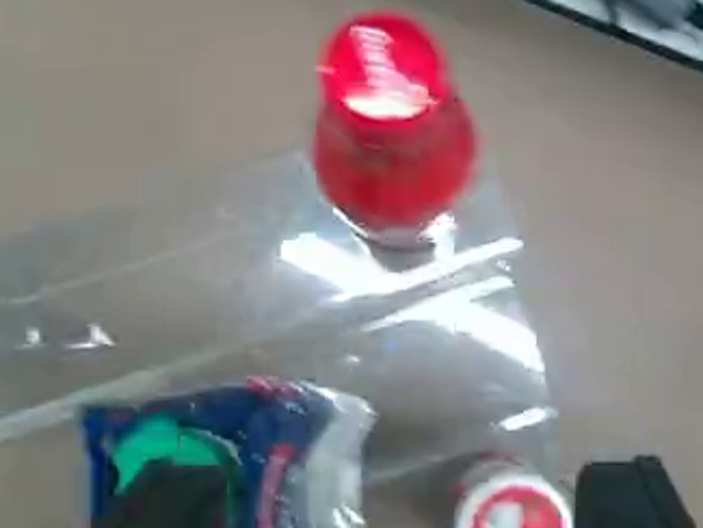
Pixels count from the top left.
Depth check: which is nearer the camera, the stand @ (x=197, y=310) or pixel (x=453, y=44)?
The stand @ (x=197, y=310).
For the log: distance between pixel (x=453, y=44) and the stand @ (x=197, y=310)? Report lengths in mm.
255 millimetres.
How far is pixel (x=643, y=301) away from pixel (x=645, y=355)? Report lengths in mm.
33 millimetres.
Tell me the distance from the viewpoint to pixel (x=643, y=301). Report lengths in mm.
503 millimetres.
What's the range from the camera to pixel (x=699, y=319)? Report lengths in mm.
499 millimetres.
Please determine how far apart pixel (x=699, y=319) and pixel (x=52, y=18) are. Report lengths in mm.
449 millimetres.
